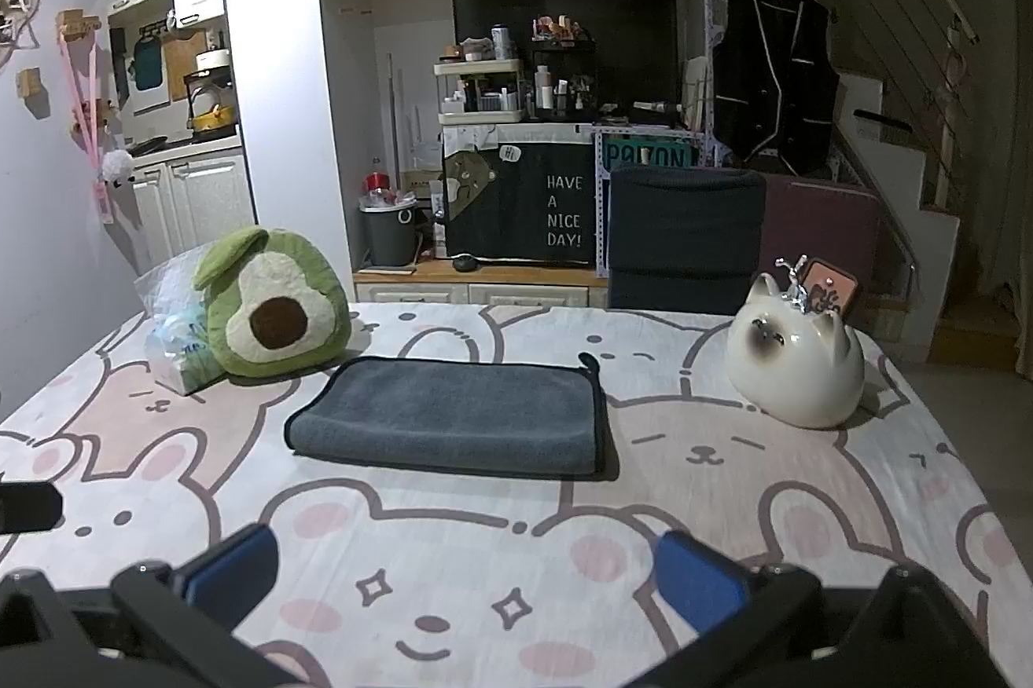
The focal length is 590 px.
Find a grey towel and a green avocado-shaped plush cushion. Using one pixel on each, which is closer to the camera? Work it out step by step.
Grey towel: pixel (400, 412), depth ≈ 58.3 cm
Green avocado-shaped plush cushion: pixel (278, 313), depth ≈ 65.6 cm
Depths: 58.3 < 65.6
Closer: grey towel
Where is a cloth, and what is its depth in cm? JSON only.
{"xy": [776, 82], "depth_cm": 161.2}
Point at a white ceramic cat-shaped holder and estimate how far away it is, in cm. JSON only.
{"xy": [793, 363], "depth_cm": 51.1}
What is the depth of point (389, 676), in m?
0.342
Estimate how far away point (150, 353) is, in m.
0.665
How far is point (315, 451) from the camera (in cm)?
53.9
